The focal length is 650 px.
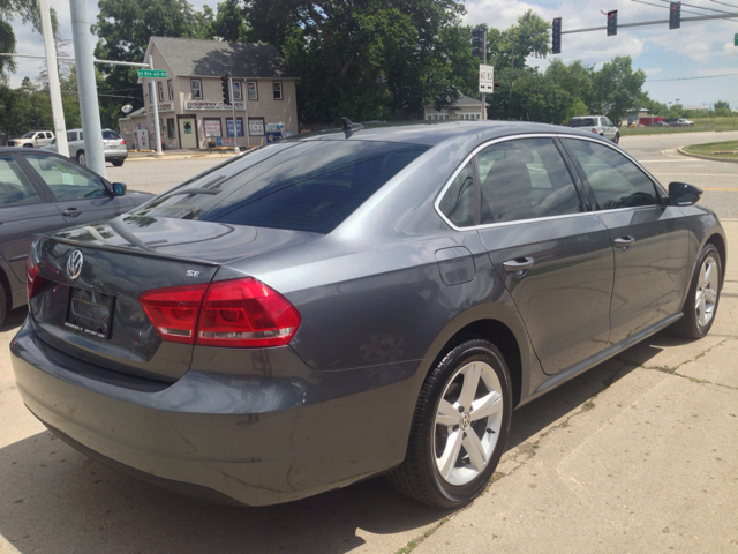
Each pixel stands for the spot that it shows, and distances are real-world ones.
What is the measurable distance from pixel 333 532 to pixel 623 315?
88.6 inches

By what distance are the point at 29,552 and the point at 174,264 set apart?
137 centimetres

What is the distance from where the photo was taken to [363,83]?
49.1 m

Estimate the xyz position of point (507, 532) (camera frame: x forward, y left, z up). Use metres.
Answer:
(2.77, -0.59, -1.08)

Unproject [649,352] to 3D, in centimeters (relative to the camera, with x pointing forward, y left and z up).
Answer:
(501, -216, -58)

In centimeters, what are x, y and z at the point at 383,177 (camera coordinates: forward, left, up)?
(287, -6, 44)

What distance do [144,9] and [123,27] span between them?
2.99 metres

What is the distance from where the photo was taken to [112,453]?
243cm

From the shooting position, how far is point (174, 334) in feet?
7.47

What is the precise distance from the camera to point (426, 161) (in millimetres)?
2961

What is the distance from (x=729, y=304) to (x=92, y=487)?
576 centimetres

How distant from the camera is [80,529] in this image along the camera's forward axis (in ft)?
9.16

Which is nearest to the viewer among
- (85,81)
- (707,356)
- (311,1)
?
(707,356)

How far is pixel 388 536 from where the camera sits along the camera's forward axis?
2.75 meters

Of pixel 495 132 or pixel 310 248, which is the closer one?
pixel 310 248

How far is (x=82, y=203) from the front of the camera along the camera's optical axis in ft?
20.2

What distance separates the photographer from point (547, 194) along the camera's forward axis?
3.59 m

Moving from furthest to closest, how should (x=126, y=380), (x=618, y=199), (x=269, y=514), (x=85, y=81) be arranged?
(x=85, y=81) > (x=618, y=199) > (x=269, y=514) > (x=126, y=380)

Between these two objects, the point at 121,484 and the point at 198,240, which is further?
the point at 121,484

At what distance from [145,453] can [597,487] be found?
2076 millimetres

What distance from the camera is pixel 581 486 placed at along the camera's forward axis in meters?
3.12

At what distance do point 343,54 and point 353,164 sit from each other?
47.7 m

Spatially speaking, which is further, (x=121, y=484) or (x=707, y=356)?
(x=707, y=356)
